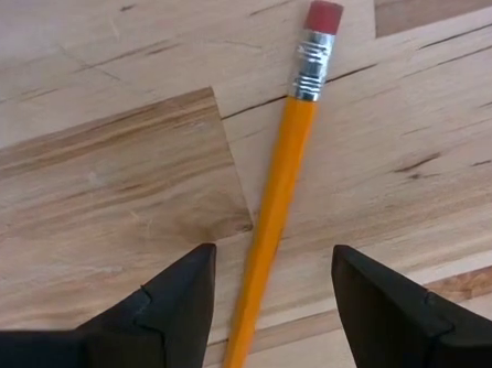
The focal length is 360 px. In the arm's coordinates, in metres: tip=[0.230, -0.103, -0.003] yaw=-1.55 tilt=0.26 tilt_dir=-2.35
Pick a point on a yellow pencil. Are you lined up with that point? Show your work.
Yellow pencil: pixel (279, 191)
Going straight down, the gripper lands at: (278, 261)
Gap right in the picture ≈ -0.001 m
Gap up in the picture ≈ 0.026 m
Picture right, in the arm's axes = (cos(yaw), sin(yaw)) = (cos(-1.55), sin(-1.55)) = (0.021, -1.000)
Picture up, in the arm's axes = (-sin(yaw), cos(yaw)) = (1.000, 0.021)
Move = gap right × picture right + gap up × picture up = -0.001 × (0.021, -1.000) + 0.026 × (1.000, 0.021) = (0.026, 0.002) m
Goal = tip + move = (0.230, -0.103) + (0.026, 0.002) = (0.256, -0.101) m
Distance to move = √(0.026² + 0.002²) = 0.026 m
Lined up (within 0.02 m)? 0.026 ≥ 0.02, so no
